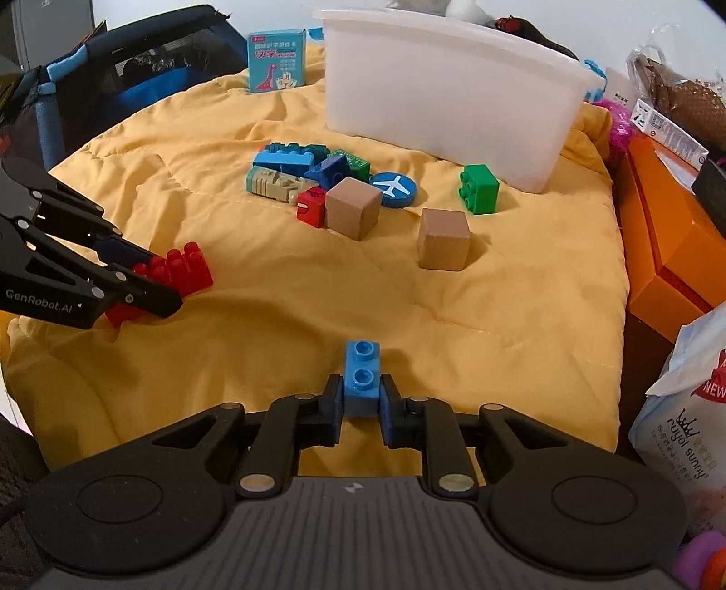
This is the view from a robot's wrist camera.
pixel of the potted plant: potted plant not found
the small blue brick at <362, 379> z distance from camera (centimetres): 12.3
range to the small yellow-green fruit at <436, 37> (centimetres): not in this picture
